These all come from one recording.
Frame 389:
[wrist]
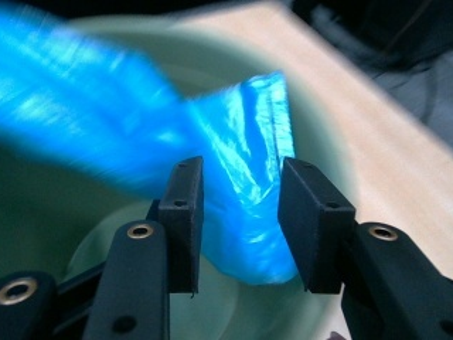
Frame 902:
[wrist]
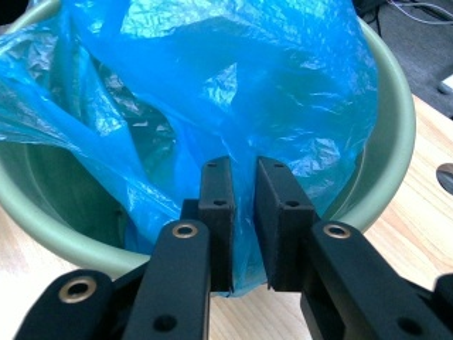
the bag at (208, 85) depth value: 12.6 cm
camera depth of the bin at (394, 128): 15.4 cm
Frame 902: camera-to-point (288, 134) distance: 13.0 cm
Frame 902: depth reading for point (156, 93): 12.6 cm
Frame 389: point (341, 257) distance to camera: 7.6 cm
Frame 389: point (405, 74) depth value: 153.9 cm
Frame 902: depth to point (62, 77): 13.6 cm
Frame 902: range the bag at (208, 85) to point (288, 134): 3.8 cm
